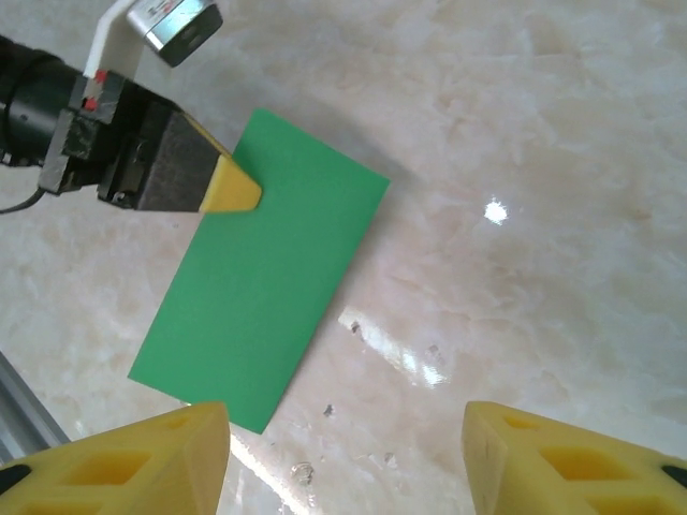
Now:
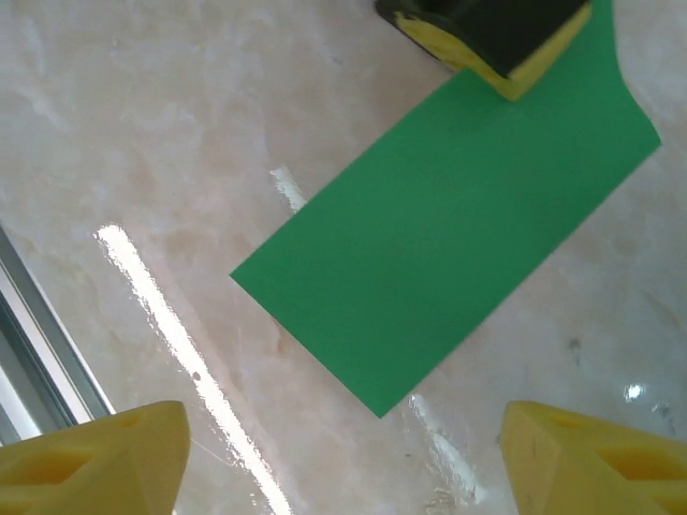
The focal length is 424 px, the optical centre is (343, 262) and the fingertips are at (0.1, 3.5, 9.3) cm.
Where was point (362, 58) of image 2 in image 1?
[187, 218]
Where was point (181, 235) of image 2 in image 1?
[116, 356]
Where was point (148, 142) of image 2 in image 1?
[91, 312]
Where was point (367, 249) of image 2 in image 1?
[206, 321]
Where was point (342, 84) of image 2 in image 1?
[181, 236]
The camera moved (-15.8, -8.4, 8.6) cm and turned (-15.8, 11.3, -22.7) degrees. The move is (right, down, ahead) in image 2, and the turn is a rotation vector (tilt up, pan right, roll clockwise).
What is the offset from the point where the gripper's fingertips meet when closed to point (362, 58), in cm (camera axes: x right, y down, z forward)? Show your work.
In image 1: (187, 218)
Lens distortion: small
Without the rotation = (187, 218) rotated by (15.8, -11.3, 22.7) degrees = (126, -5)
Parallax in x = 126 - 362 = -236 px
Pixels from centre = 126 - 343 = -217 px
Depth = (focal length × move right - pixels from centre × move ahead) / parallax = (424 × (-15.8) - (-217) × 8.6) / (-236) = (-6699.2 - (-1866.2)) / (-236) = -4833 / (-236) = 20.5 cm
Right of the camera = (x - centre x) × depth / focal length = (362 - 343) × 20.5 / 424 = 0.9 cm
Down from the camera = (y - centre y) × depth / focal length = (58 - 262) × 20.5 / 424 = -9.9 cm
From the fingertips = (right, down, depth) - fingertips = (0.9, -9.9, 20.5) - (0.1, 3.5, 9.3) = (0.8, -13.4, 11.2) cm
Between the fingers? no
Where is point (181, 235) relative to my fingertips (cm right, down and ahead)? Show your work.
In image 1: (116, 356)
Lens distortion: small
Without the rotation = (116, 356) rotated by (15.8, -11.3, 22.7) degrees = (-5, 118)
Parallax in x = -5 - 181 = -186 px
Pixels from centre = -5 - 343 = -348 px
Depth = (focal length × move right - pixels from centre × move ahead) / parallax = (424 × (-15.8) - (-348) × 8.6) / (-186) = (-6699.2 - (-2992.8)) / (-186) = -3706.4 / (-186) = 19.9 cm
Right of the camera = (x - centre x) × depth / focal length = (181 - 343) × 19.9 / 424 = -7.6 cm
Down from the camera = (y - centre y) × depth / focal length = (235 - 262) × 19.9 / 424 = -1.3 cm
From the fingertips = (right, down, depth) - fingertips = (-7.6, -1.3, 19.9) - (0.1, 3.5, 9.3) = (-7.7, -4.8, 10.6) cm
Between the fingers? no
